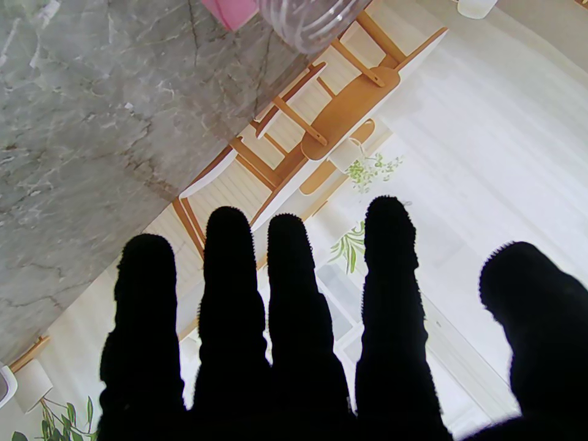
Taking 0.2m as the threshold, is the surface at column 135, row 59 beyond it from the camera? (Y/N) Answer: Y
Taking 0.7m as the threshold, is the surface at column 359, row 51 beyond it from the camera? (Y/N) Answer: N
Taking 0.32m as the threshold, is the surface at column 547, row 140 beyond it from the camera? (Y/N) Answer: Y
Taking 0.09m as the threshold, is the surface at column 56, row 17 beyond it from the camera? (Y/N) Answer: Y
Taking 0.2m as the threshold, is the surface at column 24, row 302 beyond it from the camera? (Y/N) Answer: Y
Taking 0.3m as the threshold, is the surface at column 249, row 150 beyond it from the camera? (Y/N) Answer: Y
